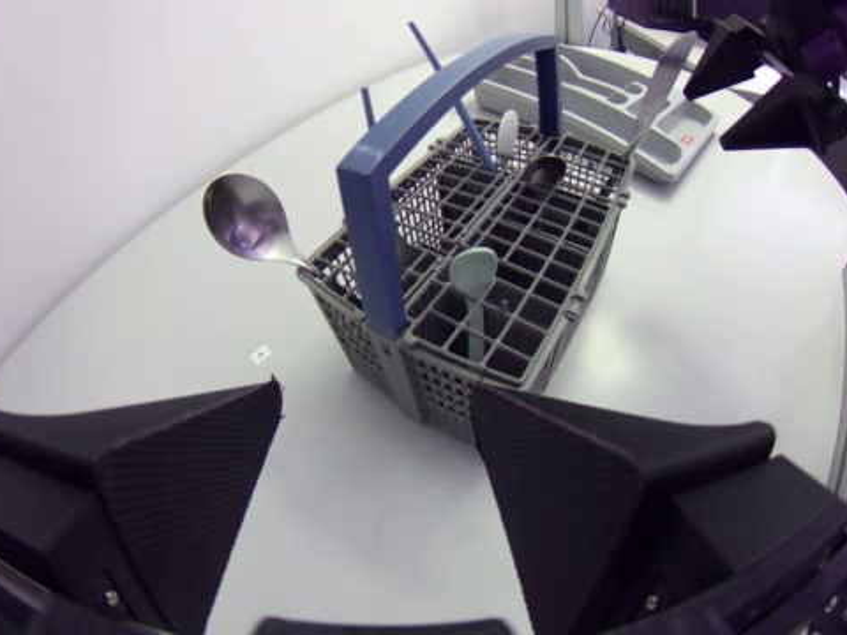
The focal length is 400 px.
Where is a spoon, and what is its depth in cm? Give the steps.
Position in the image: (244, 212)
Opposite edges: (226, 250), (285, 217)
Span in the image = √((285 − 226)² + (250 − 217)²) = 68 px
Physical span ≈ 3.8 cm
Distance = focal length × physical span ÷ span in the image = 400 × 3.8 ÷ 68 = 22.4 cm
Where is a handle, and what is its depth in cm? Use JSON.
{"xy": [382, 149], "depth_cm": 13.7}
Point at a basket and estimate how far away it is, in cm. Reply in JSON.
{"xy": [463, 205], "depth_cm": 25.6}
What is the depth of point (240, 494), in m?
0.08
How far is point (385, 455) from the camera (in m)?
0.27
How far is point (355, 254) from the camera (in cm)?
16.6
